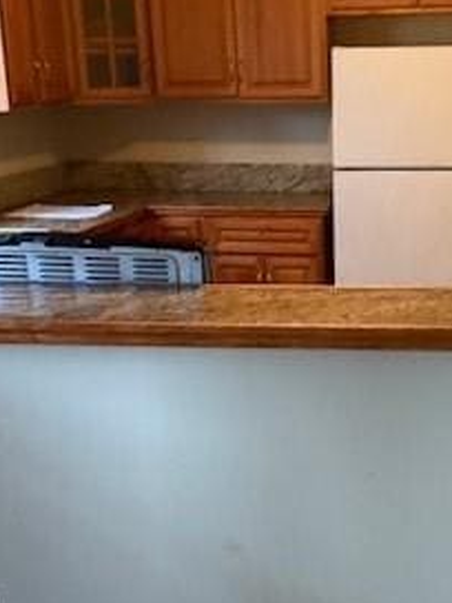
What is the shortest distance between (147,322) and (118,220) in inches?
98.7

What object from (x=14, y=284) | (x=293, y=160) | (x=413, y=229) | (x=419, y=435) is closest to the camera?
(x=419, y=435)

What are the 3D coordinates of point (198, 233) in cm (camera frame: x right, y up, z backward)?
(-12, 31, -460)

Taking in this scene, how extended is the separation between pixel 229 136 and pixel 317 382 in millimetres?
3446

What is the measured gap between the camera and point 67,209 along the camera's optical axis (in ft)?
14.8

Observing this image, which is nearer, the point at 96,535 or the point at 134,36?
the point at 96,535

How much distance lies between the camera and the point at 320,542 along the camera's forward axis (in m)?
1.86

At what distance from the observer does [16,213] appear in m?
4.44

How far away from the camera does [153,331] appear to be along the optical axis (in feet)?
5.81

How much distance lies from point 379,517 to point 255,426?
30 centimetres

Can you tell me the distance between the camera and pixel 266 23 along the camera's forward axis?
4578mm

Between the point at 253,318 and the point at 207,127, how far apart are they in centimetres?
345

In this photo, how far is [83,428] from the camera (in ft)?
6.29

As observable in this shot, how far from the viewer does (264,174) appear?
5.05 m

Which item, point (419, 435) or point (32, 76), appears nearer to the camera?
point (419, 435)

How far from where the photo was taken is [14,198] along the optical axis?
469 centimetres

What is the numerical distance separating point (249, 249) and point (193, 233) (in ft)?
0.91

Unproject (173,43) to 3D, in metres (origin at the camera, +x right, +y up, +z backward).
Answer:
(-0.24, 1.23, -4.72)

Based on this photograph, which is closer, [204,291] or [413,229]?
[204,291]

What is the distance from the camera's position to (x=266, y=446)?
6.03ft

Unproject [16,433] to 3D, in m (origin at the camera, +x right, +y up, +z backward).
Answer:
(-0.41, -0.27, -1.95)

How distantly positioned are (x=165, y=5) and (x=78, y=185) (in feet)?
3.62

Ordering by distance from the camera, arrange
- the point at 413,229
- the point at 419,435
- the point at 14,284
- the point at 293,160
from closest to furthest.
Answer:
1. the point at 419,435
2. the point at 14,284
3. the point at 413,229
4. the point at 293,160
